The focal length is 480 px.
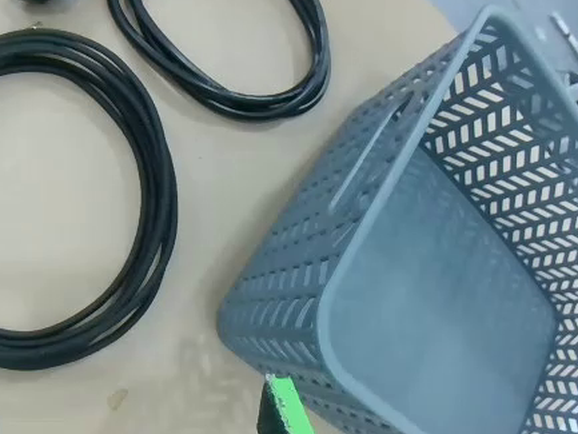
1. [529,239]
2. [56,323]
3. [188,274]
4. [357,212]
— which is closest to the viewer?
[357,212]

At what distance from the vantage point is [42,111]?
0.757ft

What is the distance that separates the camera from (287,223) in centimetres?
25.4

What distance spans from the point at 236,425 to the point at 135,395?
58 millimetres

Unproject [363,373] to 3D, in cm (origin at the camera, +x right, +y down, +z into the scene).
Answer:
(4.9, 10.0, 29.8)

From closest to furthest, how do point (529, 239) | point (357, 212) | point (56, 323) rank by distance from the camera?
point (357, 212), point (56, 323), point (529, 239)

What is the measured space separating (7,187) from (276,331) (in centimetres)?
15.5

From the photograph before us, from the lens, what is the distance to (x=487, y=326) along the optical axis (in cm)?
35.8

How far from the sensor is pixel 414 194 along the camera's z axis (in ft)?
1.113

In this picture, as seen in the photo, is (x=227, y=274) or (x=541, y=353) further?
(x=541, y=353)

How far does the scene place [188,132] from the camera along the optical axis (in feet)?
0.873

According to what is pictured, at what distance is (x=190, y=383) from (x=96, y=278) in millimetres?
73

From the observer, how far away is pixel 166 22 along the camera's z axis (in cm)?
27.3

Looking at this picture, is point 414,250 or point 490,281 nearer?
point 414,250

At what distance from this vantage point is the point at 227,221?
0.873 ft

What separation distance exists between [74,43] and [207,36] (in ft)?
0.280

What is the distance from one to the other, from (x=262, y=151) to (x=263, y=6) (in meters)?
0.106

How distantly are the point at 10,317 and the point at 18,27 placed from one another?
16.1 cm

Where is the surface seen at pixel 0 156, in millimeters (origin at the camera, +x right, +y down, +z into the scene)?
(-147, -33, 217)

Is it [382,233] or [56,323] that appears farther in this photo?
[382,233]

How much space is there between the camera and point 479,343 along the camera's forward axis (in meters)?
0.352

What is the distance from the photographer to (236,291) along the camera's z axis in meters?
0.247

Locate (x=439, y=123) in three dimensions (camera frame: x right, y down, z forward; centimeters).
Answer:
(10.4, -6.6, 32.1)
